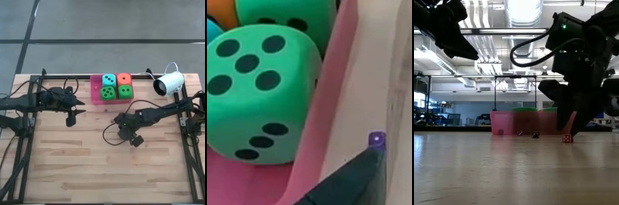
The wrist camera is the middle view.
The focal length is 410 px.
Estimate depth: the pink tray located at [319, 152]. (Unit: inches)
The pink tray located at [319, 152] lies at roughly 12.6 in from the camera.
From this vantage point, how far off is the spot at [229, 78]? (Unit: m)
From the lens, the spot at [229, 78] is about 0.297 m away.
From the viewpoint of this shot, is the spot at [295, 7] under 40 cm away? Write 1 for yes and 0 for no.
1
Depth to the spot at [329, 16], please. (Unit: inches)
The distance from the camera to the spot at [329, 16] is 13.9 in.
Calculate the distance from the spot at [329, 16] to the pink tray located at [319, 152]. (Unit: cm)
The Euclidean distance from the spot at [329, 16] to the pink tray located at [319, 152] measures 11.5 cm.
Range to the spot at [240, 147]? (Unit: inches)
The range from the camera to the spot at [240, 147] is 12.4 in.
